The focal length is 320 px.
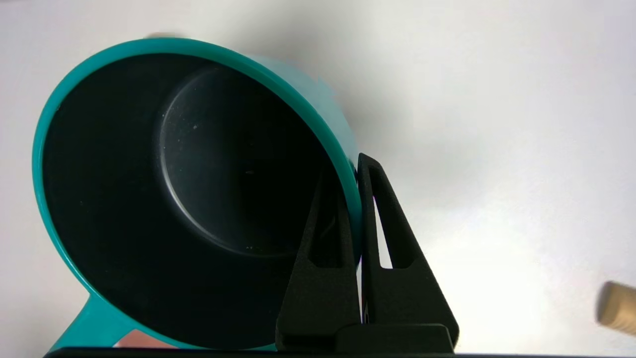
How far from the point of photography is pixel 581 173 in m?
0.267

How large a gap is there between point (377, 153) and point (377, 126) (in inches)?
1.05

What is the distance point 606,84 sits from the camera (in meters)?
0.264

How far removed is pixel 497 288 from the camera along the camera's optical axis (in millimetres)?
281

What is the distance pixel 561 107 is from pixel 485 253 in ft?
0.463

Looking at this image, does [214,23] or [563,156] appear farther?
[214,23]

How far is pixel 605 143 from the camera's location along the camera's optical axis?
0.263m

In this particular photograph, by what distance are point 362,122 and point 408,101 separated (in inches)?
1.82

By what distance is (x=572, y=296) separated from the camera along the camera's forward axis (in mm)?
267

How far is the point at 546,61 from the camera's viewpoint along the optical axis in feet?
0.901

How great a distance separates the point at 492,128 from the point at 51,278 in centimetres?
55.7

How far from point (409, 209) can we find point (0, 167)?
55.8 cm

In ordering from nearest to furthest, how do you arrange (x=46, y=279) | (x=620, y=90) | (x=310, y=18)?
(x=620, y=90) → (x=310, y=18) → (x=46, y=279)

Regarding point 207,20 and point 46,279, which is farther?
point 46,279

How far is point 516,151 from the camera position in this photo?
0.917 feet

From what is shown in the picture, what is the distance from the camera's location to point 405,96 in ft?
0.995

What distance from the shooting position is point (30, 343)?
42.1cm

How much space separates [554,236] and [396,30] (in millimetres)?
231

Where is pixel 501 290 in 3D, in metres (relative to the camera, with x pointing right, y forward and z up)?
(0.159, 0.281, -0.096)

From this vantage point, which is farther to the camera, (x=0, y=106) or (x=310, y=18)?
(x=0, y=106)

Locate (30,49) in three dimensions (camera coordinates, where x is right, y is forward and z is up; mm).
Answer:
(-386, 425, 175)

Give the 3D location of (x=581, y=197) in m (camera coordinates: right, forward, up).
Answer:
(0.218, 0.267, -0.014)

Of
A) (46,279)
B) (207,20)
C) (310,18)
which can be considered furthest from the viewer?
(46,279)
